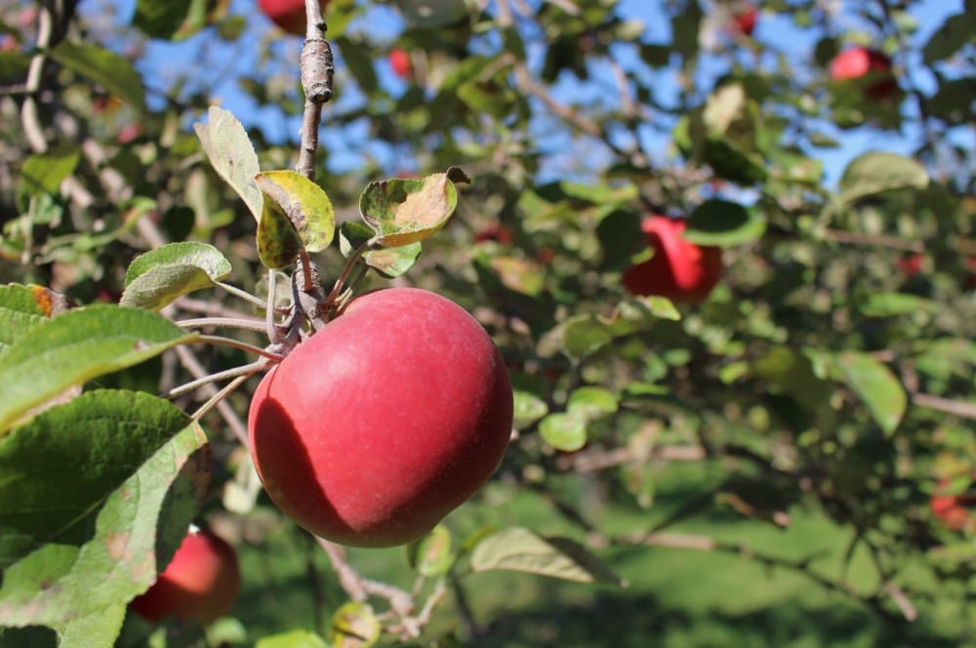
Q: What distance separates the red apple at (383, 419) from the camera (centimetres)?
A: 32.7cm
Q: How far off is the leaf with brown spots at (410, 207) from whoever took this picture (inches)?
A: 13.9in
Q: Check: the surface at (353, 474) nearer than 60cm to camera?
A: yes
